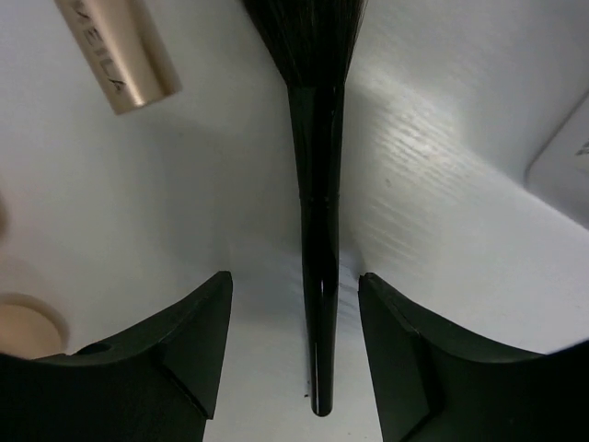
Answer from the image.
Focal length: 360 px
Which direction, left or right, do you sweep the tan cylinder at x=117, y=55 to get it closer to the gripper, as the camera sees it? right
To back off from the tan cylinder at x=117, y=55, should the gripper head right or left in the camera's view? right
